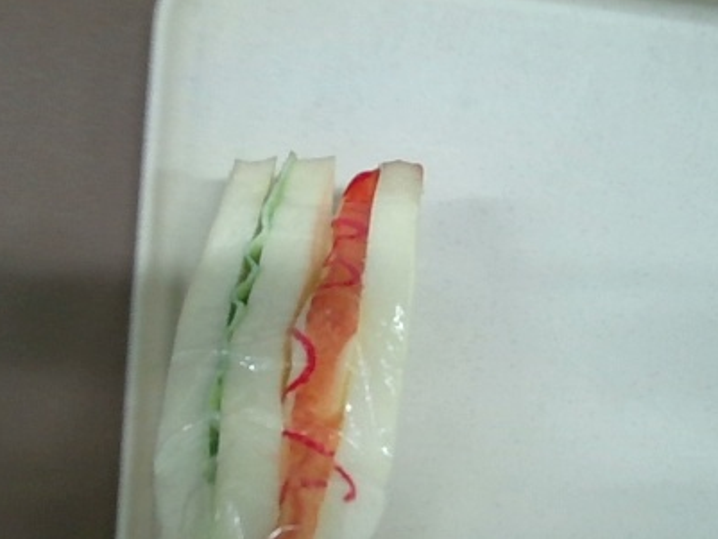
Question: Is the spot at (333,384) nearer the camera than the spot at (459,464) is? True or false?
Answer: True

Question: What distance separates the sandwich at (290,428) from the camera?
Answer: 12.7 centimeters

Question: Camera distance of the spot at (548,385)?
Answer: 23.1 centimeters

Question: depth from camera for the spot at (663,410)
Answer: 23.4 centimeters

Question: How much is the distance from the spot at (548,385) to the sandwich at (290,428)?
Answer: 12.9 centimeters

